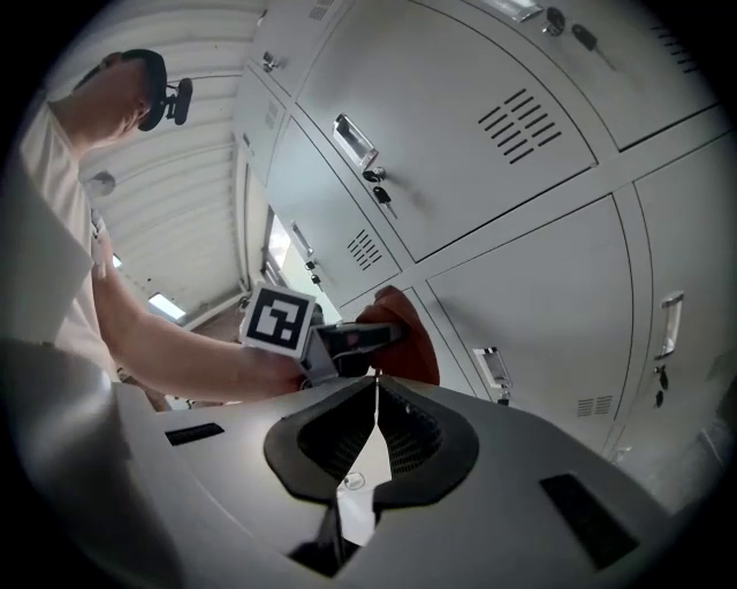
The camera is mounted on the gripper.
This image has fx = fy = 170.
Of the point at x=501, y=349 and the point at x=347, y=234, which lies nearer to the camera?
The point at x=501, y=349

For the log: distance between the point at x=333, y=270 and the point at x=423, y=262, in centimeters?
23.0 centimetres

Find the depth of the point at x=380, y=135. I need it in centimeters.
18.7 centimetres

